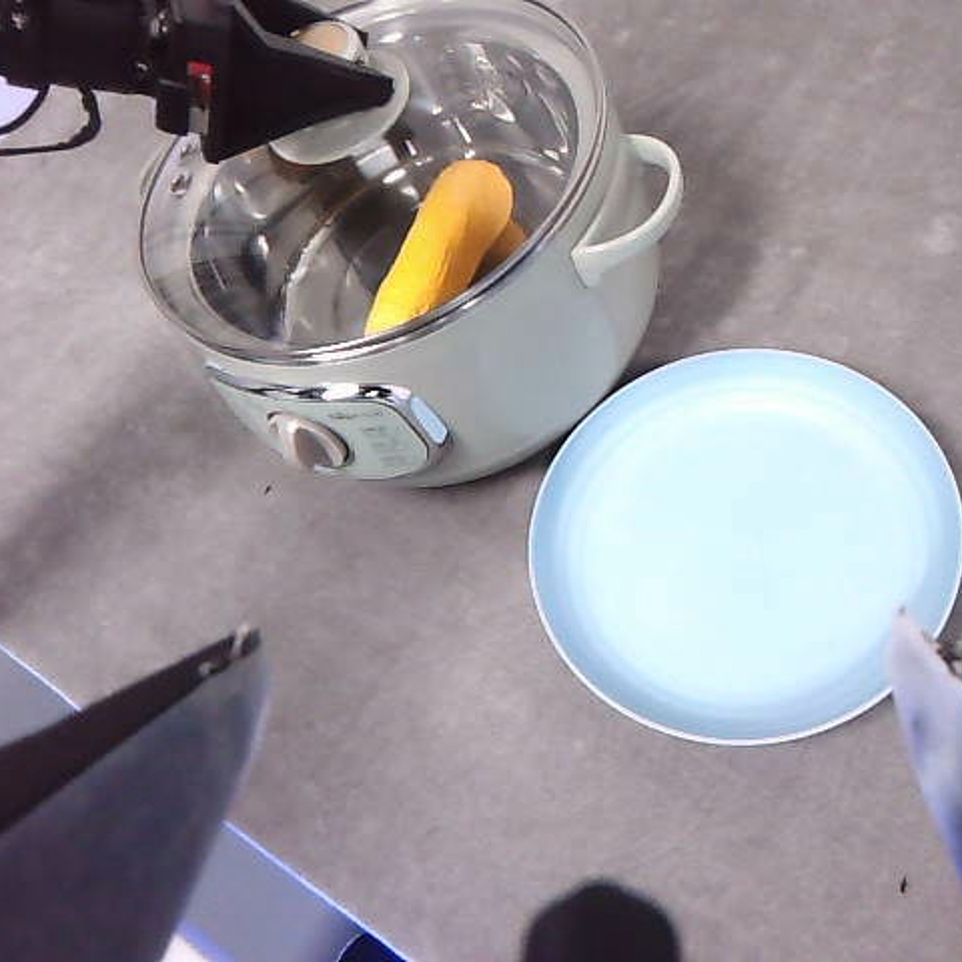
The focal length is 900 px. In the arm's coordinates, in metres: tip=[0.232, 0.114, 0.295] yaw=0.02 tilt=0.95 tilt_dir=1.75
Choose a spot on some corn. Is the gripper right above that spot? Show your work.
Corn: at (445, 245)
Going straight down, the gripper lands at: (729, 906)
Error right in the image ≈ -0.110 m
Error up in the image ≈ 0.289 m
Image right, in the arm's axes = (cos(yaw), sin(yaw)) = (cos(0.02), sin(0.02)) = (1.000, 0.020)
Image up, in the arm's axes = (-sin(yaw), cos(yaw)) = (-0.020, 1.000)
Move = error right × image right + error up × image up = -0.110 × (1.000, 0.020) + 0.289 × (-0.020, 1.000) = (-0.116, 0.287) m
Goal = tip + move = (0.232, 0.114) + (-0.116, 0.287) = (0.116, 0.401) m
Distance to move = √((-0.116)² + 0.287²) = 0.310 m
Lined up (within 0.02 m)? 0.310 ≥ 0.02, so no
